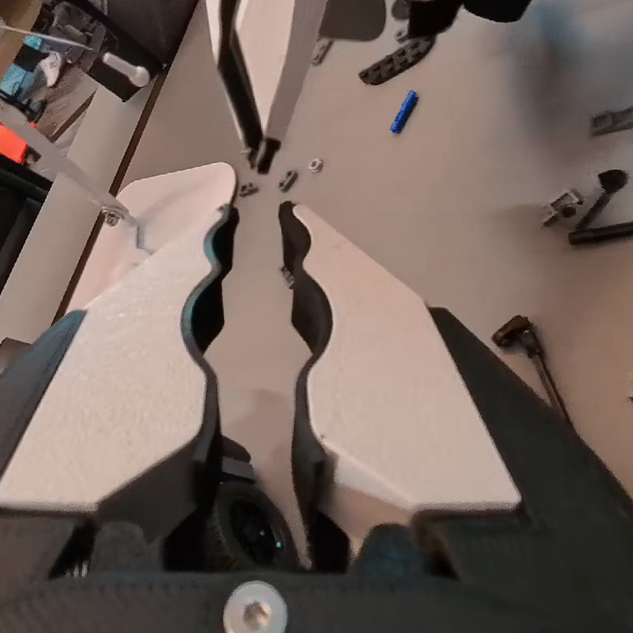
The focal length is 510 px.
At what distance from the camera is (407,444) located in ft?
0.243

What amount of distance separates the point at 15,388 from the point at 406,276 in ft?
0.609

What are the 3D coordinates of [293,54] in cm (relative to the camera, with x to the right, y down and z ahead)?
(-0.6, -6.1, 11.2)

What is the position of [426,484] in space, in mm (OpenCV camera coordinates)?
(13, 21, 70)

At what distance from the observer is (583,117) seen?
0.213 m

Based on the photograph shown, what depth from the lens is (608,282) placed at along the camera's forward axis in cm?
18.9

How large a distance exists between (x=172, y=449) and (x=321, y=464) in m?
0.020

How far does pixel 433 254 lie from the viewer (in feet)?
0.764

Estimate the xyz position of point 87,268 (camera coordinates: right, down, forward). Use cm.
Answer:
(-19.9, -4.3, 42.1)

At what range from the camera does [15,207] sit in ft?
3.866

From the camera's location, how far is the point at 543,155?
21.8 cm

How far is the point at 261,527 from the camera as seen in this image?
0.715ft

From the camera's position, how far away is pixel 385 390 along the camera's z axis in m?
0.082

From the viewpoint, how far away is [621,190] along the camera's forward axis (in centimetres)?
19.6
